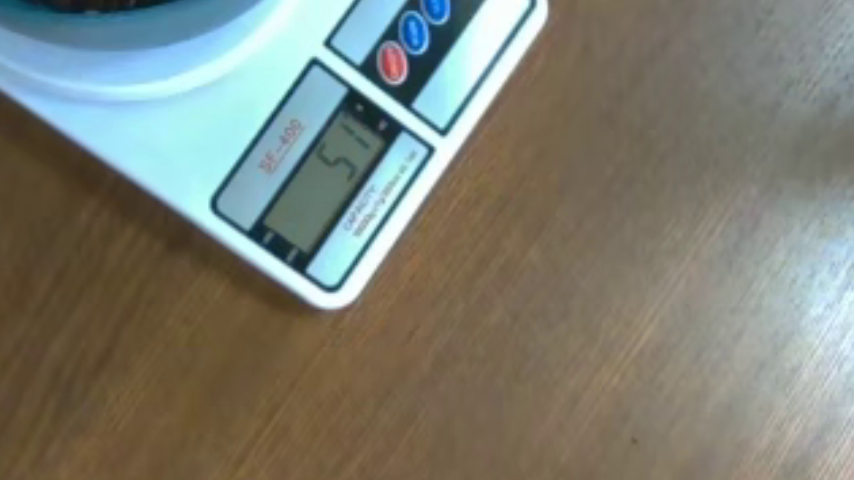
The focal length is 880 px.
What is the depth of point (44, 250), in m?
0.326
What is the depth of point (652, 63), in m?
0.362
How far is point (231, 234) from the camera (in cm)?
31.5
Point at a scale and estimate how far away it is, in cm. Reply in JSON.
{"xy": [286, 123], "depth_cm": 31.8}
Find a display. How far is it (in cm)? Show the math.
Pixel: (334, 169)
Edges: (286, 237), (364, 126)
Size in the image = √((364 − 286)² + (237 − 126)²) = 136 px
Physical size ≈ 5.0 cm
Depth = focal length × physical size ÷ size in the image = 880 × 5.0 ÷ 136 = 32.4 cm
